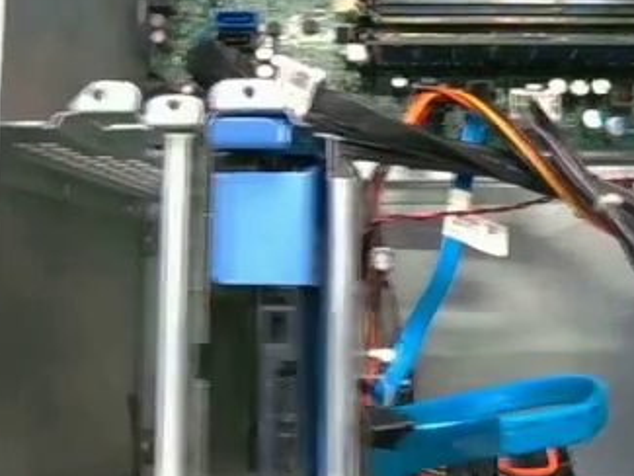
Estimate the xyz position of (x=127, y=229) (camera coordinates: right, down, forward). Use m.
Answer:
(-0.076, -0.004, 0.330)

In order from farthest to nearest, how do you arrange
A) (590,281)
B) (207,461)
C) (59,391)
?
(590,281), (59,391), (207,461)

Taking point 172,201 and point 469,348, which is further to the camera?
point 469,348

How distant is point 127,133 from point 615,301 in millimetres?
217

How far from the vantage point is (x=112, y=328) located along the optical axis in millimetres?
313

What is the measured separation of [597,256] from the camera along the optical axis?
1.066 feet

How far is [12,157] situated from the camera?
23.4 centimetres

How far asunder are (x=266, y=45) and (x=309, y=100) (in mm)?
86

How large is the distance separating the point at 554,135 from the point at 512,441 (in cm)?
12.4

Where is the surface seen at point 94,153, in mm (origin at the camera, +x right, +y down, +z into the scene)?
(-63, -25, 234)

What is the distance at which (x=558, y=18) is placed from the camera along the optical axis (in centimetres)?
30.7

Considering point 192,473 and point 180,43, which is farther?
point 180,43

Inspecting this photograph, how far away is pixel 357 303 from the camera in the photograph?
0.214m

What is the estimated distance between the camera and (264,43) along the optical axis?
0.333 m

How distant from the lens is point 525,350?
327mm

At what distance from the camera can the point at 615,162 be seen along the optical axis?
314mm

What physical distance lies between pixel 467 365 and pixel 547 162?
11.0 centimetres

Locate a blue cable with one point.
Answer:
(486, 424)
